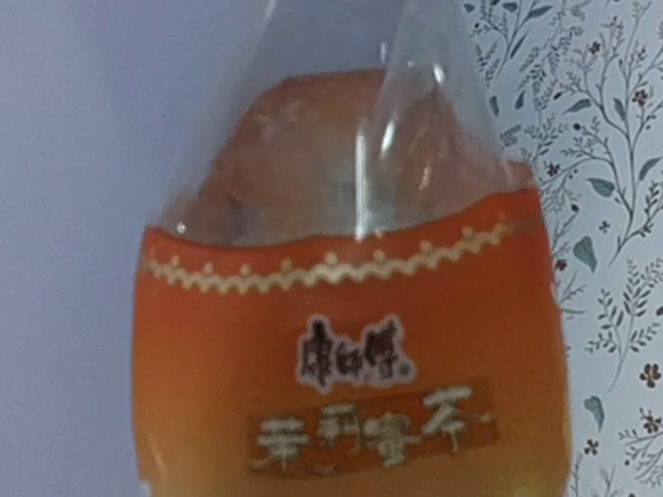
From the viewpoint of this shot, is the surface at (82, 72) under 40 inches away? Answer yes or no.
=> yes
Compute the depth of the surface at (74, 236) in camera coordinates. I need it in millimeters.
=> 568 millimeters
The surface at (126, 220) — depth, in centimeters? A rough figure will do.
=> 60 centimeters
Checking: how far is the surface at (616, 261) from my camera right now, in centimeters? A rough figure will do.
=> 41 centimeters
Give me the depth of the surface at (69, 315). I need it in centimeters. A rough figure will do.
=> 56 centimeters
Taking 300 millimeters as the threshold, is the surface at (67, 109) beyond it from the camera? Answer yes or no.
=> yes
